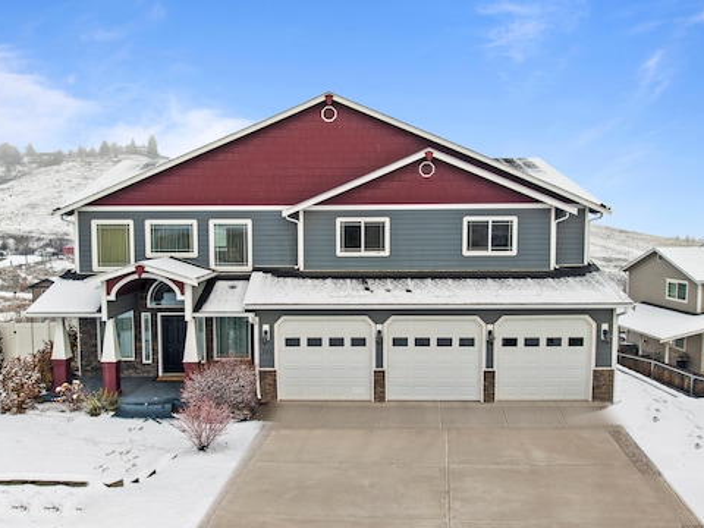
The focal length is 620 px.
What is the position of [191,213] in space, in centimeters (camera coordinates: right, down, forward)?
(-465, -146, 1781)

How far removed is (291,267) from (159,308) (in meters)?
3.95

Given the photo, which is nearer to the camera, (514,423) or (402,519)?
(402,519)

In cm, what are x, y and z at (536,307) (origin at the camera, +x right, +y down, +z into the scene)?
(448, 105, 1544)

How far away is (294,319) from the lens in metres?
15.6

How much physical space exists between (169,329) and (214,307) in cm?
241

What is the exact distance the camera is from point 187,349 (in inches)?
620

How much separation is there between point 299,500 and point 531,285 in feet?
29.4

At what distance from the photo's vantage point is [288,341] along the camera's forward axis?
15704mm

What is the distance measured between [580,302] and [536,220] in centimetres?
272

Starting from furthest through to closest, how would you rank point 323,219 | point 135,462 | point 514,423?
1. point 323,219
2. point 514,423
3. point 135,462

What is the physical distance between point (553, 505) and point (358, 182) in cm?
959

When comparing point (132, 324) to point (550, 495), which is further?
point (132, 324)

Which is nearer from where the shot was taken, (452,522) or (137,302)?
(452,522)

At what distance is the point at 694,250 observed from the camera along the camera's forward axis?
3129cm

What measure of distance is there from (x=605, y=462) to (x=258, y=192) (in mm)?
11168

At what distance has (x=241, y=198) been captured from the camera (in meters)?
17.9

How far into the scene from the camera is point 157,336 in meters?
17.6

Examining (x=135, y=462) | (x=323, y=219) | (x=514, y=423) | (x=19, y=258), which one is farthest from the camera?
(x=19, y=258)

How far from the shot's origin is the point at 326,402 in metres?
15.7

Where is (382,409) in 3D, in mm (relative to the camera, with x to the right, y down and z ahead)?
(722, 3545, 15196)

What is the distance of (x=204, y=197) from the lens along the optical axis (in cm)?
1784

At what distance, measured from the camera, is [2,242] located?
75.1m
